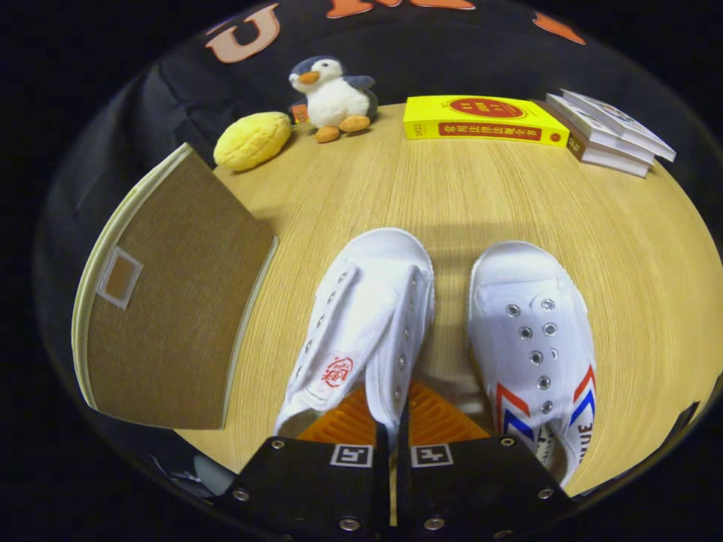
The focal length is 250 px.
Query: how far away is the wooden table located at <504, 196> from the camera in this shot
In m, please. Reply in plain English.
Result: The estimated depth of the wooden table located at <504, 196> from the camera is 0.221 m.
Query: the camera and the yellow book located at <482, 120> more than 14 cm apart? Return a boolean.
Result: true
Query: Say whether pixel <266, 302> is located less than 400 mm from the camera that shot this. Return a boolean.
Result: true
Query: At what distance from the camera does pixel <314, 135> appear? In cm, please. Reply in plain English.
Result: The range from the camera to pixel <314, 135> is 43.1 cm.
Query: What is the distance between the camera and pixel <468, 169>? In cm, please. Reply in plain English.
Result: The camera sees pixel <468, 169> at a depth of 25.3 cm.
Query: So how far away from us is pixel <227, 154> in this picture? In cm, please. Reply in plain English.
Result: The depth of pixel <227, 154> is 38.2 cm.
